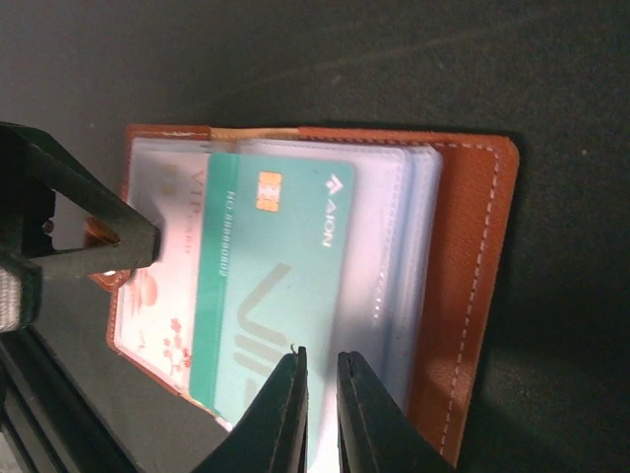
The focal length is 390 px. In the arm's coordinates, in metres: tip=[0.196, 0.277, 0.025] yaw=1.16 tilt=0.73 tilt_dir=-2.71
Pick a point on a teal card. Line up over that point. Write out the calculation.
Teal card: at (277, 212)
Going straight down, the gripper lands at: (337, 364)
Offset right in the image ≈ -0.020 m
Offset up in the image ≈ 0.040 m
Image right, in the arm's axes = (cos(yaw), sin(yaw)) = (cos(1.16), sin(1.16)) = (0.399, 0.917)
Image up, in the arm's axes = (-sin(yaw), cos(yaw)) = (-0.917, 0.399)
Move = offset right · image right + offset up · image up = -0.020 · (0.399, 0.917) + 0.040 · (-0.917, 0.399) = (-0.045, -0.002) m
Goal = tip + move = (0.196, 0.277) + (-0.045, -0.002) = (0.151, 0.275) m
Distance to move = √((-0.045)² + (-0.002)²) = 0.045 m
Lined up already (within 0.02 m)? 0.045 ≥ 0.02, so no
